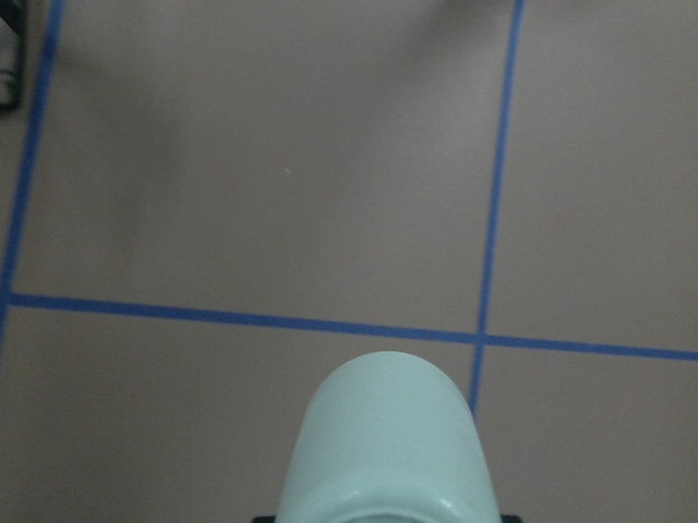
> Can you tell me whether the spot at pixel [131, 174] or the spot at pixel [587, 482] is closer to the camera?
Of the spot at pixel [587, 482] and the spot at pixel [131, 174], the one nearer the lens is the spot at pixel [131, 174].
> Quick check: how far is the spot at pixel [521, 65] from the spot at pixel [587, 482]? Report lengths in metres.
The distance separating the spot at pixel [521, 65] and the spot at pixel [587, 482] is roughly 0.418 metres.
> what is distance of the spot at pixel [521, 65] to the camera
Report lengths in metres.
In this image, the depth of the spot at pixel [521, 65] is roughly 0.493 metres.
